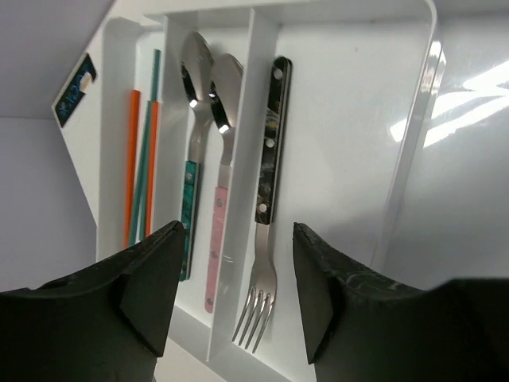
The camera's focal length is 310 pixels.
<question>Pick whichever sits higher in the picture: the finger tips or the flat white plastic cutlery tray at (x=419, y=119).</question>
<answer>the flat white plastic cutlery tray at (x=419, y=119)</answer>
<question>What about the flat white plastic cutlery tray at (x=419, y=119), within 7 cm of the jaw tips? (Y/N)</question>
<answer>N</answer>
